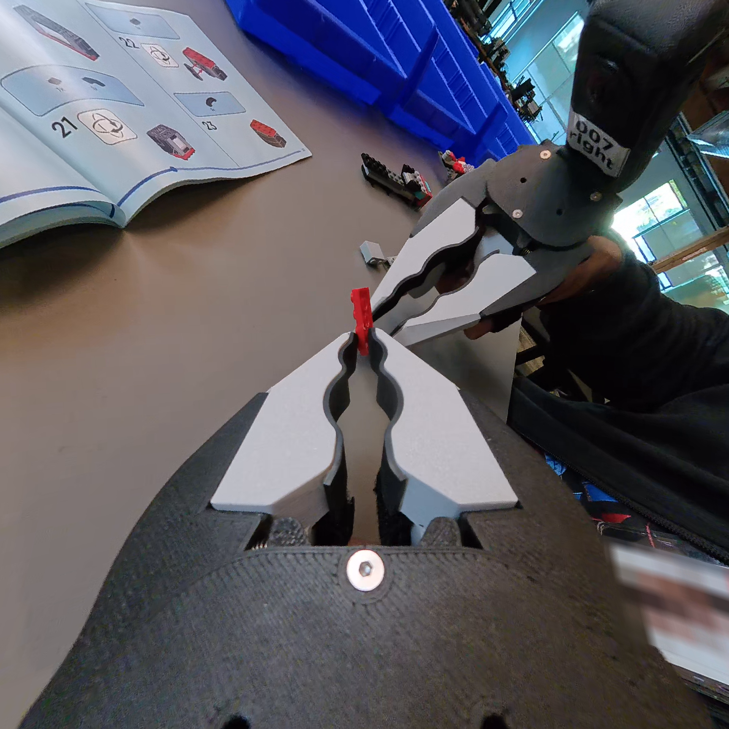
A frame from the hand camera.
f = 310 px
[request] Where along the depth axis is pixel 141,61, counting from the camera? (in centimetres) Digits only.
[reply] 18.5
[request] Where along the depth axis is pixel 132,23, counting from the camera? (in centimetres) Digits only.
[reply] 19.4
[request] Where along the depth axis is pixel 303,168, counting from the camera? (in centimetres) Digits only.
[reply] 25.5
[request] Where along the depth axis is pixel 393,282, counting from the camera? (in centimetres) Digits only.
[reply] 19.4
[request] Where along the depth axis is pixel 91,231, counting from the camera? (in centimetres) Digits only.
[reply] 13.3
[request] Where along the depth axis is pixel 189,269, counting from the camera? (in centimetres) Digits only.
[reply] 15.5
